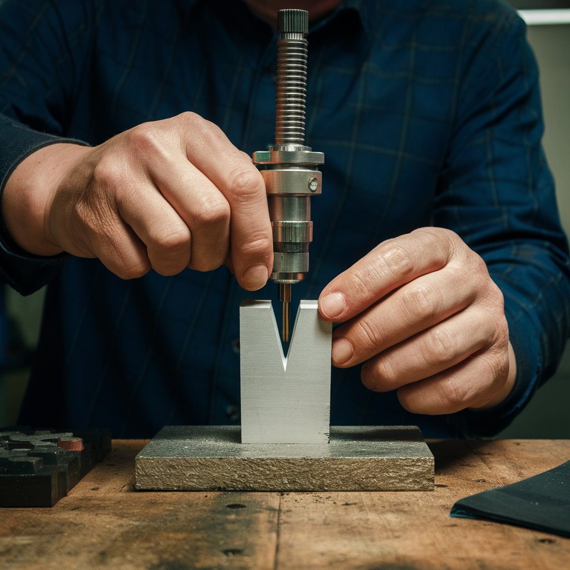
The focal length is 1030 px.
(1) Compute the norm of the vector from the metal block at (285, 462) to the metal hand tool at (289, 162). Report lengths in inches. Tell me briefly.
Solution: Just about 5.4 in.
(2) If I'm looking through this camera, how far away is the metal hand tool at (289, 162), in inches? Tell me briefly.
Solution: I'd estimate 18.8 in.
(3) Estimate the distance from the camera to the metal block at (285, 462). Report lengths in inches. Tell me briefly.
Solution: Roughly 18.5 in from the viewpoint.
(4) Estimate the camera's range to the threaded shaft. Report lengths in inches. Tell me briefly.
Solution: Around 18.9 in.
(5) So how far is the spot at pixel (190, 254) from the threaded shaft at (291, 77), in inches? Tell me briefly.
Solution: I get 3.7 in.
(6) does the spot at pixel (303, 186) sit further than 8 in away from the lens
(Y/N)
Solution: Y
